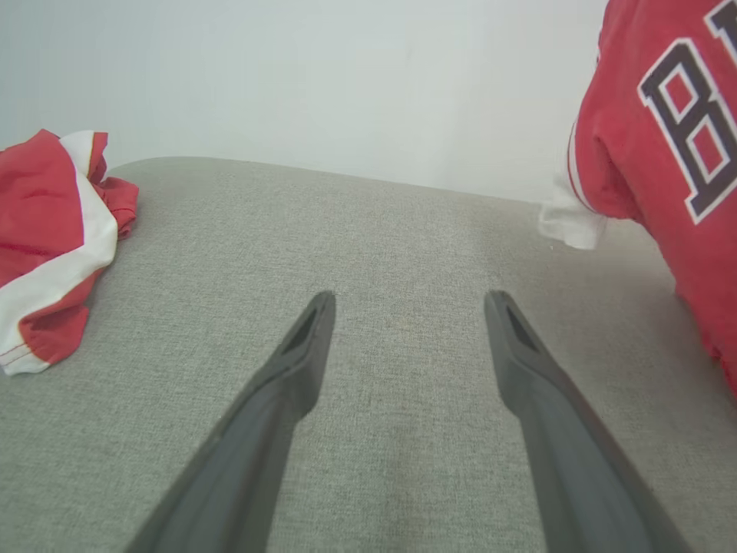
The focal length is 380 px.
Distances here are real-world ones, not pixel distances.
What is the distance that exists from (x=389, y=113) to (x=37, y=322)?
0.522m

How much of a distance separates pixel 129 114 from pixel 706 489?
0.805 metres

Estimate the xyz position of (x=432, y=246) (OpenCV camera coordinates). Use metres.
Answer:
(0.055, -0.025, 0.315)

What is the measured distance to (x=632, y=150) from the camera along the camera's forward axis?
183 mm

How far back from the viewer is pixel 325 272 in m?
0.275

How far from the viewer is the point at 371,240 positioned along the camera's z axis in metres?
0.319

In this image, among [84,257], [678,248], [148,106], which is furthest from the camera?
[148,106]

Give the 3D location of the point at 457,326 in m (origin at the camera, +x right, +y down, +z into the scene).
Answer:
(0.059, 0.033, 0.240)

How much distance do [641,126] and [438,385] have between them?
6.83 inches

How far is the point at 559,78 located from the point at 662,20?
0.451 metres

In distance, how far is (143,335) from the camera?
0.727 ft

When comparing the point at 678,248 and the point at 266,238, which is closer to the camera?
the point at 678,248

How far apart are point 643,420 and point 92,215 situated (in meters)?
0.383

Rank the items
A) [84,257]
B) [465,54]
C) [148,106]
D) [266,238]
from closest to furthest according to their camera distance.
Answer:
[84,257], [266,238], [465,54], [148,106]

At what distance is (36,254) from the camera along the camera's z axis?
0.252m

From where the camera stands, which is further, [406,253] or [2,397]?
[406,253]

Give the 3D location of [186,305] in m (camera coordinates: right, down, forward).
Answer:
(-0.113, 0.018, 0.243)

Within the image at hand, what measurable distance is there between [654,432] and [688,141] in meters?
0.156

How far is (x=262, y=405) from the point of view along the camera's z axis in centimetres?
7.4

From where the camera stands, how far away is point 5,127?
25.34 inches

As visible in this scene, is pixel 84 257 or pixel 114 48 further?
pixel 114 48

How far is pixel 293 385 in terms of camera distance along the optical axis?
8.3 cm

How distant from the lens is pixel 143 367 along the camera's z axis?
0.205 metres
